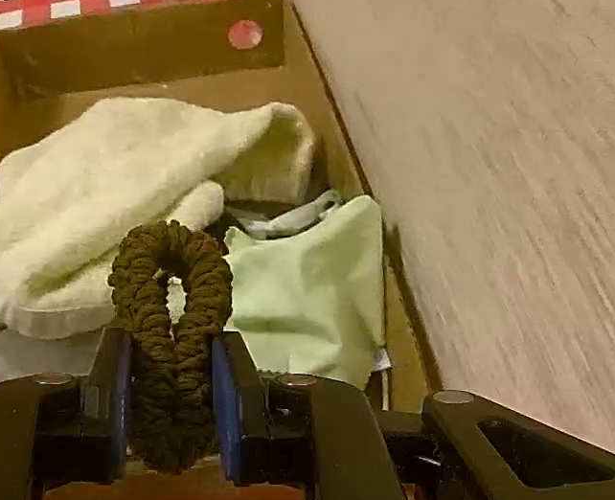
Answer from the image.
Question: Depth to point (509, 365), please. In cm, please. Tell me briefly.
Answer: In camera coordinates, point (509, 365) has a depth of 23.2 centimetres.

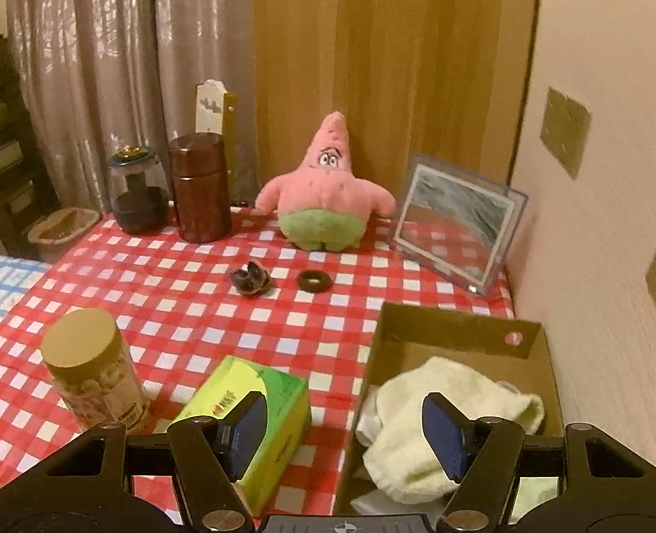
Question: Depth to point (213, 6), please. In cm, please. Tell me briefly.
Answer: In camera coordinates, point (213, 6) has a depth of 138.8 centimetres.

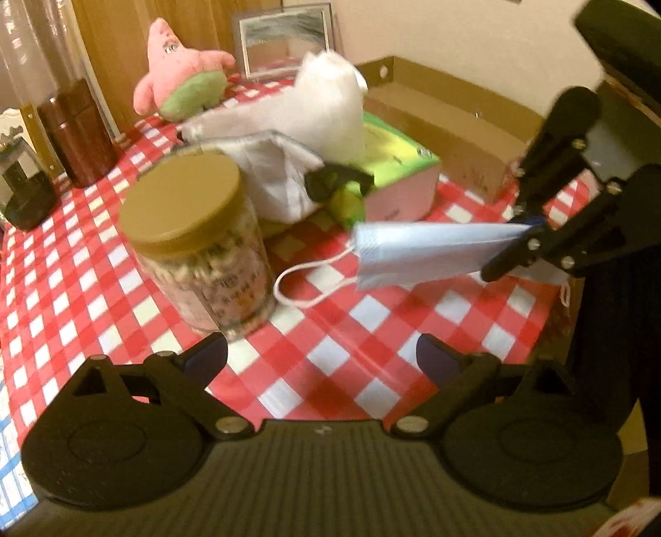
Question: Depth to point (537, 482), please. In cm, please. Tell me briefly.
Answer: In camera coordinates, point (537, 482) has a depth of 3.4 centimetres.

